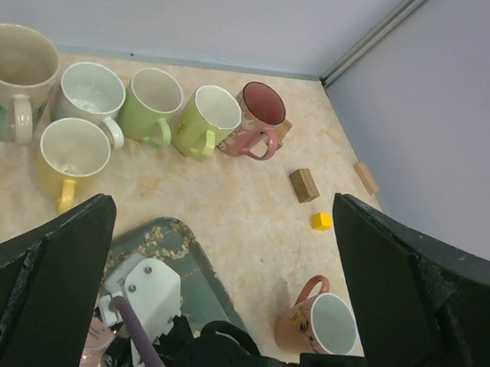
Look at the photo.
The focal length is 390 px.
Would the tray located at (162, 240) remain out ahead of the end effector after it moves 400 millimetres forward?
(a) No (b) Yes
a
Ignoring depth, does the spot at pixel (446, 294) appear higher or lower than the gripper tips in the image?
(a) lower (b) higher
a
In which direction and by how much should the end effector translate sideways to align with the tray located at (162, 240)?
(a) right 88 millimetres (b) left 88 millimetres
b
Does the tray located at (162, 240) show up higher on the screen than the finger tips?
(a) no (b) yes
a
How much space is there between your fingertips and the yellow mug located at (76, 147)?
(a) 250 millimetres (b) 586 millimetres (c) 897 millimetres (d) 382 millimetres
d
